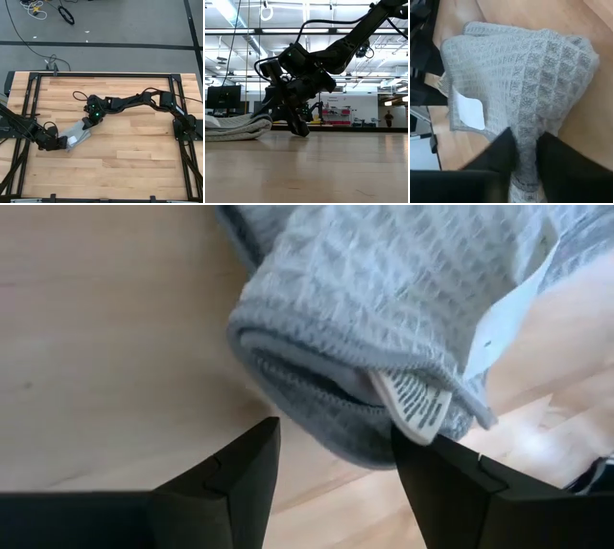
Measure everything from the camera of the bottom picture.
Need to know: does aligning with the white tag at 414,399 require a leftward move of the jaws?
no
